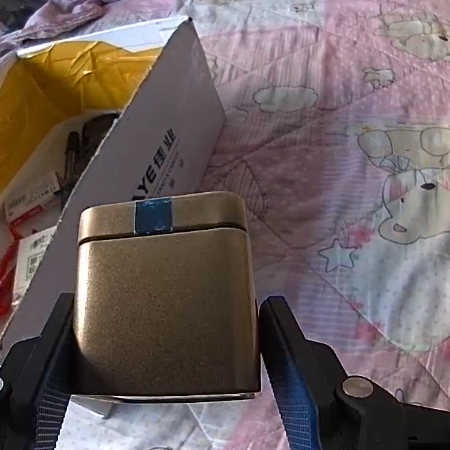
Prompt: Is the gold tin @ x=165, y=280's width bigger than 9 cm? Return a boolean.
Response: False

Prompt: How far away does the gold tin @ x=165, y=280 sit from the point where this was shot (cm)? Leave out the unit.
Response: 10.2

